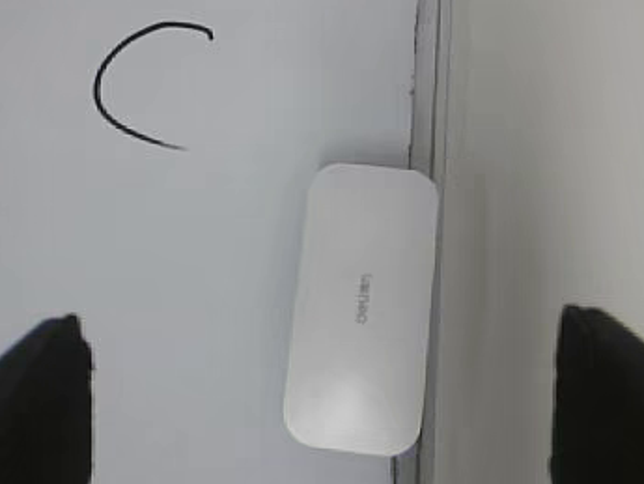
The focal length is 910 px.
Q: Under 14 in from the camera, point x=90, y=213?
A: no
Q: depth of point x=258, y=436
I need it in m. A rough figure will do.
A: 0.43 m
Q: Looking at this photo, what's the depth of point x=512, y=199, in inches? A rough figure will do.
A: 18 in
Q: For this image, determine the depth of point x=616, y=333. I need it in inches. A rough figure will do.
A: 4 in
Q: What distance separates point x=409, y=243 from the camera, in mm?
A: 426 mm
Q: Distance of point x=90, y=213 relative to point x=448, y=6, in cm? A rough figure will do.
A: 21 cm
